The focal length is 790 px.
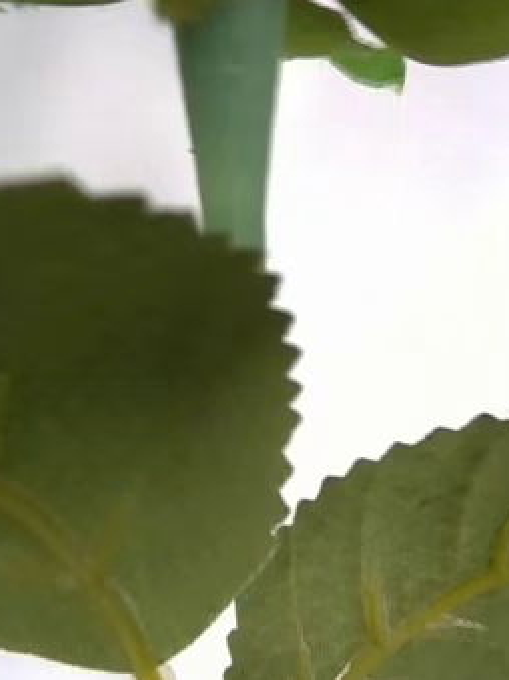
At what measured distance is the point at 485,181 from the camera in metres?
0.168

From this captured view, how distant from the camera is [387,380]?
0.184 meters

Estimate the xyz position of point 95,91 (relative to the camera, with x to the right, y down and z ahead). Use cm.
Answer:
(-3.2, -5.0, 16.0)

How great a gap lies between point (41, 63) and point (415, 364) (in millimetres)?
104

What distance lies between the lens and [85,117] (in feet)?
0.531

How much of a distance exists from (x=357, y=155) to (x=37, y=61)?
0.068m

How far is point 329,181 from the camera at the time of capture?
0.550 ft

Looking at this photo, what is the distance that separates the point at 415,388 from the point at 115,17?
0.103 m

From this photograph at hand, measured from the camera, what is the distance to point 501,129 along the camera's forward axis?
6.48 inches

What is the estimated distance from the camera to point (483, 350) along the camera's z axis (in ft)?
0.598

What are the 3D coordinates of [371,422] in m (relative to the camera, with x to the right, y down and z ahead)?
(0.028, 0.020, 0.188)

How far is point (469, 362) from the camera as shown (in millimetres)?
183

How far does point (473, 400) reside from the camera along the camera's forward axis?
18.7 cm

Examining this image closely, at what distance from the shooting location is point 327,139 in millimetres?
165

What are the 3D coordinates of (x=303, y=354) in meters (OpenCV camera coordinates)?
(0.011, 0.003, 0.182)
